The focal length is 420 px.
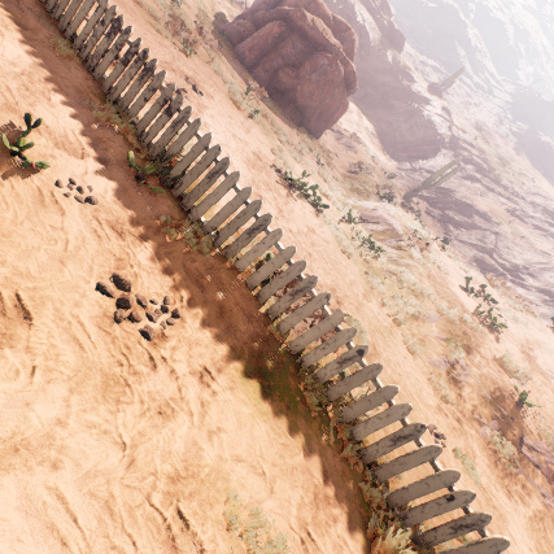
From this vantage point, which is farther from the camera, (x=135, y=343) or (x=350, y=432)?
(x=350, y=432)

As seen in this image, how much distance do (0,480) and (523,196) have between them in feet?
182

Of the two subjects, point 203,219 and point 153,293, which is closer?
point 153,293

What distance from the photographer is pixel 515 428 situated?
1045cm

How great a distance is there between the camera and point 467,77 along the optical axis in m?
73.6

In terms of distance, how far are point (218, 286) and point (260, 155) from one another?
6.29m

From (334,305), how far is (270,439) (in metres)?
4.03

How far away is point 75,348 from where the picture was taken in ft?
10.5

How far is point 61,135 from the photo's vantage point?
4690mm

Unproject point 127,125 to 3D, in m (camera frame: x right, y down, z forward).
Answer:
(-2.32, -2.36, 6.04)

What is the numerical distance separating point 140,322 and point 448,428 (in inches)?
283

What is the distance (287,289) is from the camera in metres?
5.87

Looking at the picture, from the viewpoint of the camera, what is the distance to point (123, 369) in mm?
3399

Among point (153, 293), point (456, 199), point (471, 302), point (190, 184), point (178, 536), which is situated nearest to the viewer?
point (178, 536)

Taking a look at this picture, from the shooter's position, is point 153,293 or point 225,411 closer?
point 225,411

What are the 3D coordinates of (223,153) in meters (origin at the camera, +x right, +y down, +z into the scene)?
(-1.13, -2.55, 8.32)

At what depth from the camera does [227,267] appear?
5632 millimetres

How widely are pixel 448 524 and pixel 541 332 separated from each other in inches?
554

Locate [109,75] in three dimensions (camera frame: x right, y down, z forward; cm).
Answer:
(-270, -324, 619)

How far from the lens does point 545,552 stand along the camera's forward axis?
8.71m

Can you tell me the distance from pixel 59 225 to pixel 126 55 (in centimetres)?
371

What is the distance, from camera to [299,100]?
70.0ft

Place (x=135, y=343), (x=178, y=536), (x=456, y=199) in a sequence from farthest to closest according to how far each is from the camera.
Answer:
(x=456, y=199), (x=135, y=343), (x=178, y=536)
